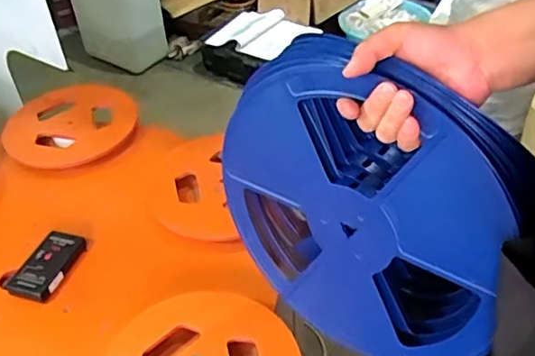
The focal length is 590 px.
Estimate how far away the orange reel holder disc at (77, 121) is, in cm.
123.2
